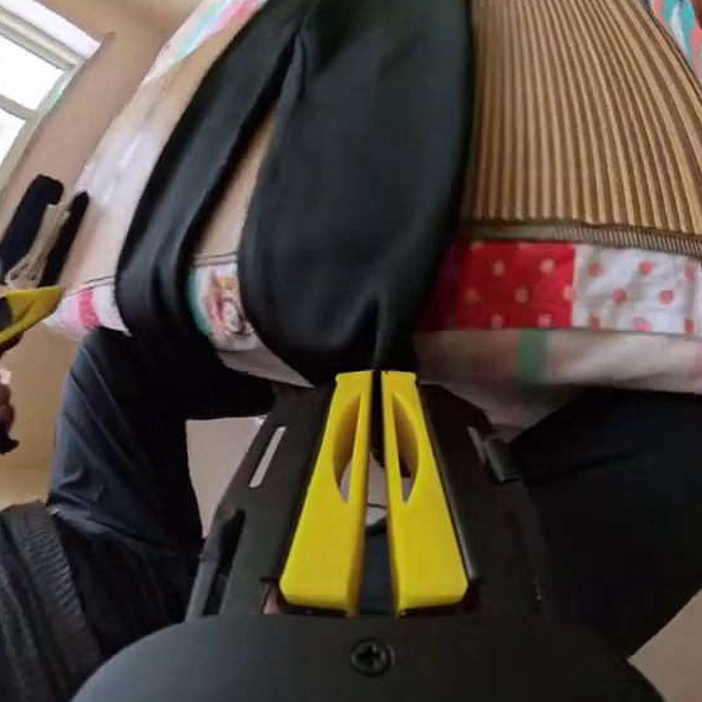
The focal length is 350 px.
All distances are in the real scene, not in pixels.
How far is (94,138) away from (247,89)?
5.390 ft

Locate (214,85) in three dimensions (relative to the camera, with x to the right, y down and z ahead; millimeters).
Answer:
(-229, -446, 478)

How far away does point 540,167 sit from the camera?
18.2cm

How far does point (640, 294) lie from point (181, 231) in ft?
1.315

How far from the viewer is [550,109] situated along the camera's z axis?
18.7 centimetres

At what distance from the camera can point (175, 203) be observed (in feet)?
1.297

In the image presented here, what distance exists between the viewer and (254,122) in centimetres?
36.2

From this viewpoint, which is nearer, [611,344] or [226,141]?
[611,344]

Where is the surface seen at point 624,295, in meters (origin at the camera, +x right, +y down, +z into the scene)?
(0.140, -0.032, 0.148)

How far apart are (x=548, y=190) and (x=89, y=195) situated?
3.928 feet

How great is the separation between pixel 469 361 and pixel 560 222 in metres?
0.096

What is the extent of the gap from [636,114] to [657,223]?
9.4cm

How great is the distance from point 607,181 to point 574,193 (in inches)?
0.90

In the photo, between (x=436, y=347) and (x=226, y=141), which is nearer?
(x=436, y=347)

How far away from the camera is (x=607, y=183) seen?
0.521ft

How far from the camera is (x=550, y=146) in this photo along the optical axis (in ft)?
0.597

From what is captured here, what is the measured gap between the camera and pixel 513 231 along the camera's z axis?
0.598 feet

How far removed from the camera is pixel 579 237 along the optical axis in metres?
0.163

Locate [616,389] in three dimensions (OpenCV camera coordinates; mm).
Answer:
(146, 18, 161)

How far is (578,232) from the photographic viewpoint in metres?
0.163
